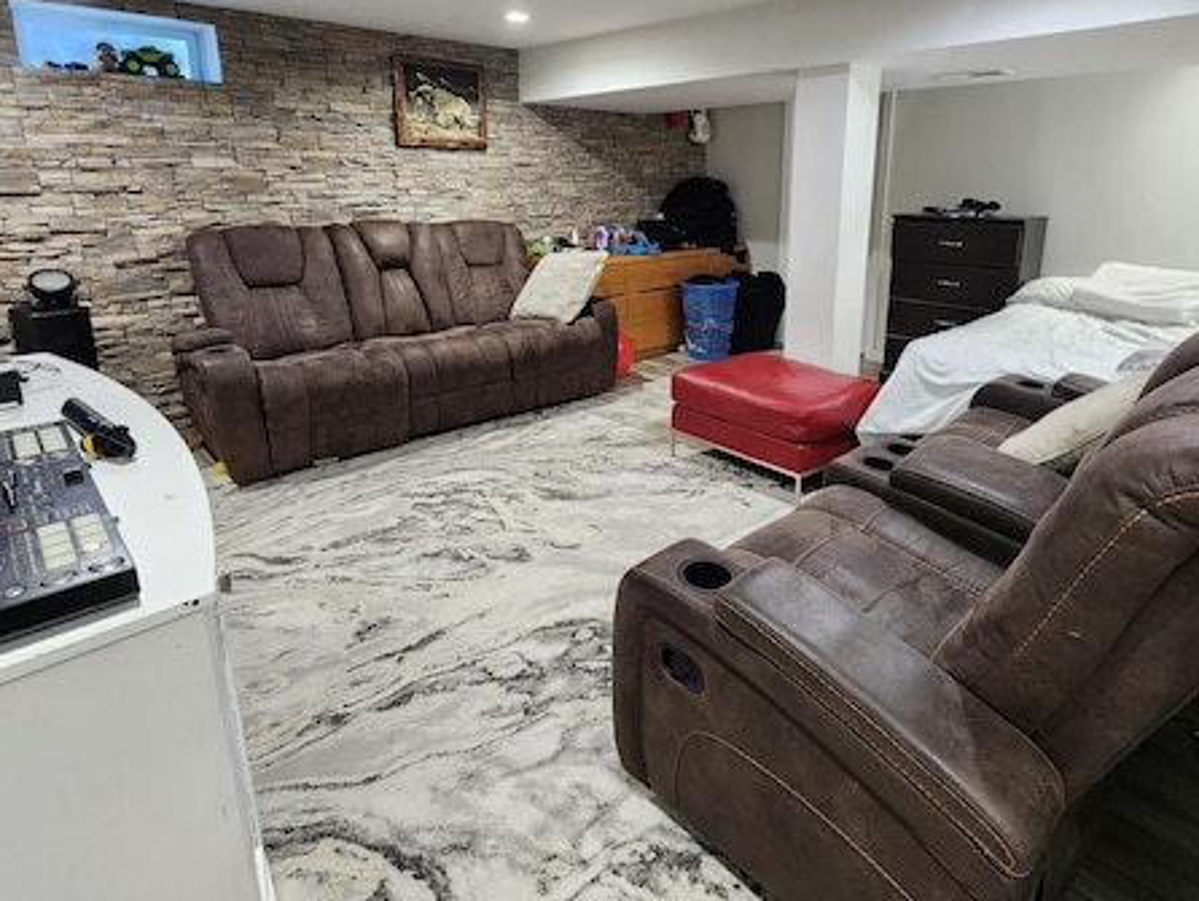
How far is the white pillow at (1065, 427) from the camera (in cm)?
180.1
